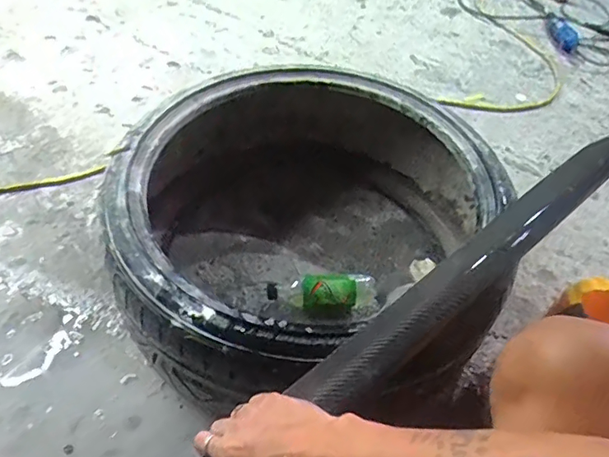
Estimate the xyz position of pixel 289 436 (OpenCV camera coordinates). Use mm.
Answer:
(-13, 175, 429)

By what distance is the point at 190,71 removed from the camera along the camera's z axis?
1417mm

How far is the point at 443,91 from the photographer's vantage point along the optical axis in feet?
4.86

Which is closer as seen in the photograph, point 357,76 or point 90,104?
point 357,76

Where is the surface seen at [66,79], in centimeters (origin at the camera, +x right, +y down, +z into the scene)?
(-63.1, -39.6, 134.6)

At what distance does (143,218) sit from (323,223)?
0.42 meters

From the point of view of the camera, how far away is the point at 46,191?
1.06m

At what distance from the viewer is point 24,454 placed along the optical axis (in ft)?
2.37

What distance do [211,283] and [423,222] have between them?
1.478 ft

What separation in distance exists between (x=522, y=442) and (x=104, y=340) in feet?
2.30

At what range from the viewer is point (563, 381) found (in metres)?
0.37

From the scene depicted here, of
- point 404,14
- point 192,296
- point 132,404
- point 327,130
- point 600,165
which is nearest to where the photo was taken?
point 192,296

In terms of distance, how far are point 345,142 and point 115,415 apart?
684 millimetres

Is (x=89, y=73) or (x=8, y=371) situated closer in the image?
(x=8, y=371)

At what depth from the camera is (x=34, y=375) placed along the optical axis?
0.79m

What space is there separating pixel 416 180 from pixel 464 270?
18.15 inches

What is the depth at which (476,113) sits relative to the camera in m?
1.38

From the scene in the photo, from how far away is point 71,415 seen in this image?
77.1 cm

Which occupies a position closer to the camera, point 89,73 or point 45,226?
point 45,226

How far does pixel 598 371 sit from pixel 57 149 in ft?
3.81

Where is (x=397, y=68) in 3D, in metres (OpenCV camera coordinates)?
(0.294, -0.504, 1.601)

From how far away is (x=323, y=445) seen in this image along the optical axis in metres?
0.41

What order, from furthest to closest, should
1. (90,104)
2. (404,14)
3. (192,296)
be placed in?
(404,14)
(90,104)
(192,296)
